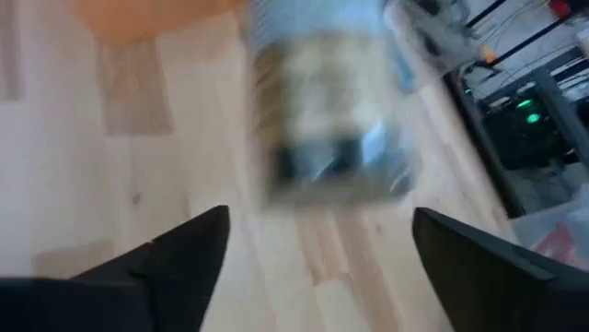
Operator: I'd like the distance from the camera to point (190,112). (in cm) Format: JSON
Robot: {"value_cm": 25.7}
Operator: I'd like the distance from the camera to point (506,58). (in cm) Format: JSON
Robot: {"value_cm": 296.1}
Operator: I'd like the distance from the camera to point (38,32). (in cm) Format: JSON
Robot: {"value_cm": 21.7}
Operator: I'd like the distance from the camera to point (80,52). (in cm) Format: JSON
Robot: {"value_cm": 22.7}
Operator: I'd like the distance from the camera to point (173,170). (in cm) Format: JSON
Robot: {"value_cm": 23.0}
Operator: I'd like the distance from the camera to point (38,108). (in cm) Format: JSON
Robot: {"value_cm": 19.8}
